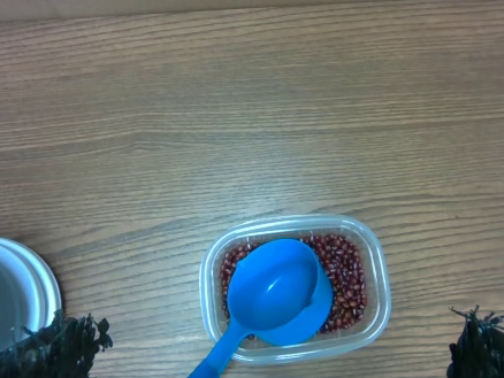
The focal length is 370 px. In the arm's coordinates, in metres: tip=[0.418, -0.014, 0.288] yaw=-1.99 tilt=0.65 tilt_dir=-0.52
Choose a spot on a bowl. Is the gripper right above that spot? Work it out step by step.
Bowl: pixel (265, 230)
Where the gripper would land: (259, 304)
Gap right in the picture ≈ 0.004 m
Gap up in the picture ≈ 0.062 m
Picture right, in the arm's axes = (cos(yaw), sin(yaw)) = (cos(-1.99), sin(-1.99)) = (-0.407, -0.913)
Picture up, in the arm's axes = (-sin(yaw), cos(yaw)) = (0.913, -0.407)
Move = gap right × picture right + gap up × picture up = 0.004 × (-0.407, -0.913) + 0.062 × (0.913, -0.407) = (0.055, -0.029) m
Goal = tip + move = (0.418, -0.014) + (0.055, -0.029) = (0.473, -0.043) m
Distance to move = √(0.055² + (-0.029)²) = 0.062 m
Lined up (within 0.02 m)? 0.062 ≥ 0.02, so no
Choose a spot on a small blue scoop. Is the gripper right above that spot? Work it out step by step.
Small blue scoop: pixel (280, 291)
Where the gripper would land: (259, 304)
Gap right in the picture ≈ 0.015 m
Gap up in the picture ≈ 0.010 m
Picture right, in the arm's axes = (cos(yaw), sin(yaw)) = (cos(-1.99), sin(-1.99)) = (-0.407, -0.913)
Picture up, in the arm's axes = (-sin(yaw), cos(yaw)) = (0.913, -0.407)
Move = gap right × picture right + gap up × picture up = 0.015 × (-0.407, -0.913) + 0.010 × (0.913, -0.407) = (0.003, -0.018) m
Goal = tip + move = (0.418, -0.014) + (0.003, -0.018) = (0.421, -0.032) m
Distance to move = √(0.003² + (-0.018)²) = 0.018 m
Lined up (within 0.02 m)? 0.018 < 0.02, so yes
